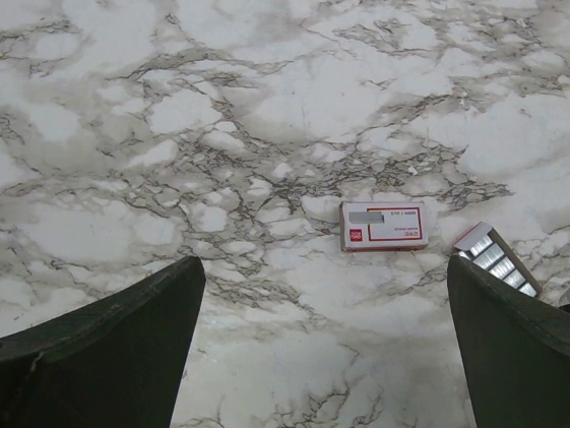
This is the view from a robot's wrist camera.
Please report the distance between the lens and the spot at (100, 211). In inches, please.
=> 14.3 in.
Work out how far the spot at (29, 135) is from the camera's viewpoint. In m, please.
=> 0.381 m.
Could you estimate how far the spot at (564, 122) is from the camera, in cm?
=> 38.1 cm.
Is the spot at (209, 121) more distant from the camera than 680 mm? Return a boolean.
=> False
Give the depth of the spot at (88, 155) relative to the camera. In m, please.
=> 0.376 m.
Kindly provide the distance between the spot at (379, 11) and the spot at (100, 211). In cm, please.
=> 30.7 cm.
